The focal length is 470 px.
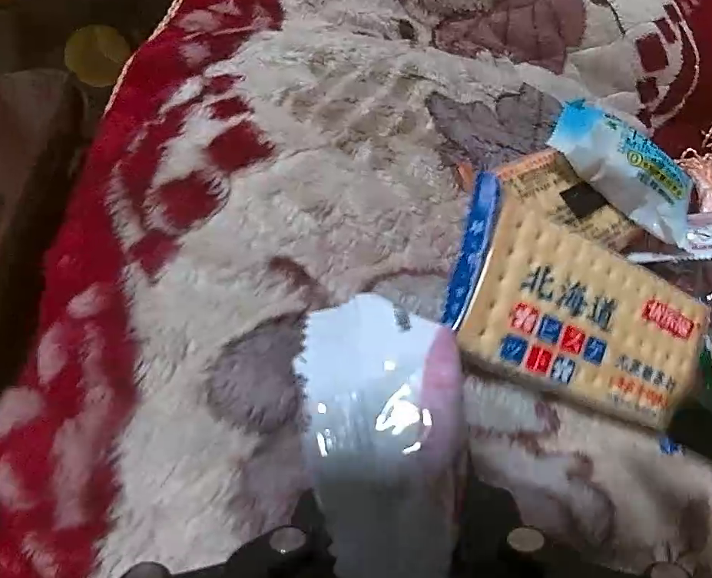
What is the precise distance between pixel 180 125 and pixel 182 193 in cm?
4.5

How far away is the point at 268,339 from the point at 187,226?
0.059 metres

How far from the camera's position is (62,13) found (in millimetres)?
331

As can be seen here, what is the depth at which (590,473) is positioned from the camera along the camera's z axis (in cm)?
13.7

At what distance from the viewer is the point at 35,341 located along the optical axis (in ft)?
0.510

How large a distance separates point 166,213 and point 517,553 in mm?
169

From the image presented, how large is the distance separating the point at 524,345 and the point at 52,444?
16.0 centimetres

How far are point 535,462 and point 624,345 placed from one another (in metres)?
0.052

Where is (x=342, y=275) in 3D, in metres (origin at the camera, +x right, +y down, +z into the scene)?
(-0.005, -0.005, 0.174)

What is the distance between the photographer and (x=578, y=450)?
0.149 m

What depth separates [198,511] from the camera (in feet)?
0.382

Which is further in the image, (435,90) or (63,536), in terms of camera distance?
(435,90)

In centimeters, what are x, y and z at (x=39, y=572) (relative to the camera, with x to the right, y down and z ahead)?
(-11.0, 9.0, 11.0)

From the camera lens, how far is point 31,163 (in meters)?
0.171

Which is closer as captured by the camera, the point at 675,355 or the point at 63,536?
the point at 63,536

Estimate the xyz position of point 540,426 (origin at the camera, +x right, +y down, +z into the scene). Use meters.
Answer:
(0.066, 0.049, 0.155)

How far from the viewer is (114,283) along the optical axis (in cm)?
16.5

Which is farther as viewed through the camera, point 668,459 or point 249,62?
point 249,62

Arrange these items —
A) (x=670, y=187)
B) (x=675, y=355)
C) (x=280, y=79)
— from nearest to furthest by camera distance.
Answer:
(x=675, y=355) < (x=670, y=187) < (x=280, y=79)

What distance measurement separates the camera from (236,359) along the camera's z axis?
5.99 inches

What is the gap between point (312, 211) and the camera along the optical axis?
18.5 cm

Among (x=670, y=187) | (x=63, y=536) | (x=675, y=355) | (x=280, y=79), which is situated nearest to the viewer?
(x=63, y=536)

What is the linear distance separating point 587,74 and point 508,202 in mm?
250
